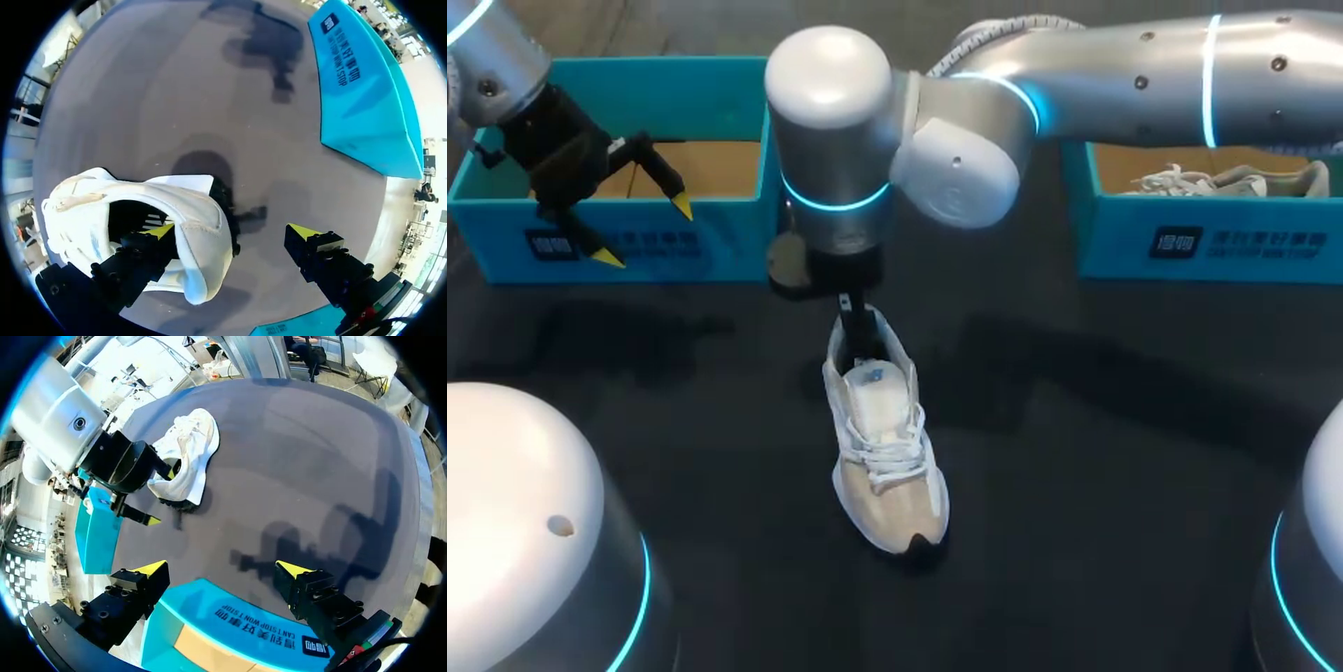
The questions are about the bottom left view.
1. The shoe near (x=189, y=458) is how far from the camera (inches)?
approx. 11.5 in
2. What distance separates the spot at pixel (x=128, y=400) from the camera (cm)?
approx. 288.9 cm
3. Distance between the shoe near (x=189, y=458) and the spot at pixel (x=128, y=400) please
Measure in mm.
approx. 4935 mm
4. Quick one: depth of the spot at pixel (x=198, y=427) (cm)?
approx. 31.6 cm
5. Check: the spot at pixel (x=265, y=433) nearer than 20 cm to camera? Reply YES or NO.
NO
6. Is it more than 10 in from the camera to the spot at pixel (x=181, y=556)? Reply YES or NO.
YES
